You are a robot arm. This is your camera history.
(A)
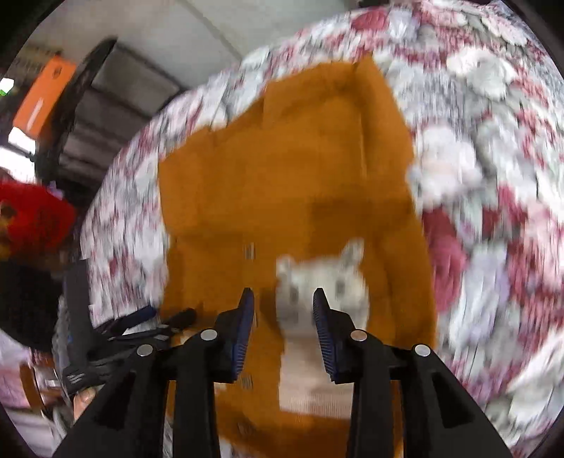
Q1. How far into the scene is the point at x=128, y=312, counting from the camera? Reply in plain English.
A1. From where the picture was taken, the point at x=128, y=312 is about 33.4 centimetres away.

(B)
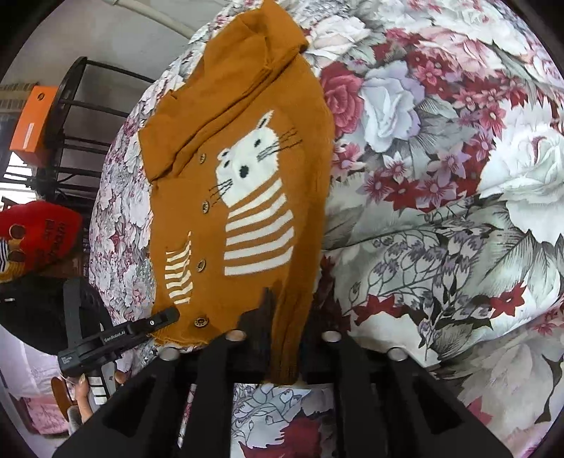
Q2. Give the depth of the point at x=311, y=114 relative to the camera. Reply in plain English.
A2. The distance between the lens and the point at x=311, y=114 is 13.0 centimetres.

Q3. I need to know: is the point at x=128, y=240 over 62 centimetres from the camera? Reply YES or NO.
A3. NO

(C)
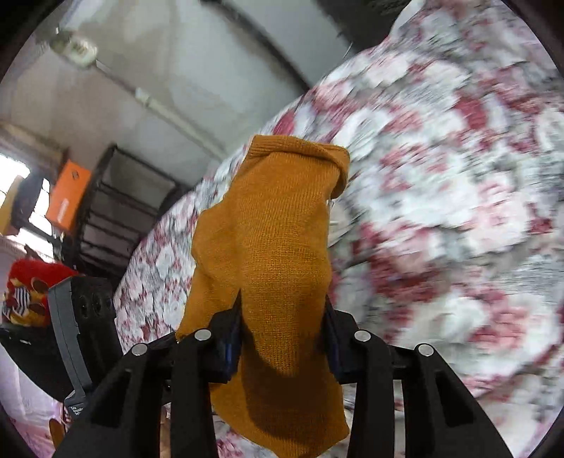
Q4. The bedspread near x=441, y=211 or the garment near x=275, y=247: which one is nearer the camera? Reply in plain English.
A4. Between the bedspread near x=441, y=211 and the garment near x=275, y=247, the lens is nearest to the garment.

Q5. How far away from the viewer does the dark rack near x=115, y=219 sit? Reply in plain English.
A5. From the viewpoint of this photo, the dark rack near x=115, y=219 is 102.4 centimetres away.

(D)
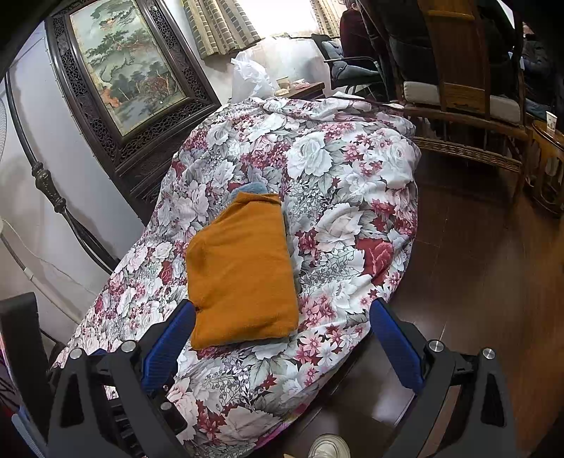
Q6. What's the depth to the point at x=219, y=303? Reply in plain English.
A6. The point at x=219, y=303 sits 29.0 centimetres from the camera.

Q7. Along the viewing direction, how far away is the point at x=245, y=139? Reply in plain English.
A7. In this image, the depth of the point at x=245, y=139 is roughly 54.0 centimetres.

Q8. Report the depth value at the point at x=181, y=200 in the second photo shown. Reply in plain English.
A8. The distance between the lens and the point at x=181, y=200 in the second photo shown is 25.0 centimetres.

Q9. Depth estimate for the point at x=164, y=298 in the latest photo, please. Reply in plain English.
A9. The range from the camera to the point at x=164, y=298 in the latest photo is 55.1 centimetres.

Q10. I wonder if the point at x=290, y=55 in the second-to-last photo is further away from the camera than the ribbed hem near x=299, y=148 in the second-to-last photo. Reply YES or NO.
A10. YES

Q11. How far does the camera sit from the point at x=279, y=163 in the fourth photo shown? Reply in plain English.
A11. Measured from the camera, the point at x=279, y=163 in the fourth photo shown is 44.3 centimetres away.

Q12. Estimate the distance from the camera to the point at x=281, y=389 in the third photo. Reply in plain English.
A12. The distance from the camera to the point at x=281, y=389 in the third photo is 8.3 centimetres.

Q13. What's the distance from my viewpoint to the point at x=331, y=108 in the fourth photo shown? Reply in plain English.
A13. The distance between the lens and the point at x=331, y=108 in the fourth photo shown is 38.8 centimetres.

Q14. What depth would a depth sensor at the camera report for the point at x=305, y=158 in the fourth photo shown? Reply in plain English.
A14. The depth of the point at x=305, y=158 in the fourth photo shown is 39.9 centimetres.

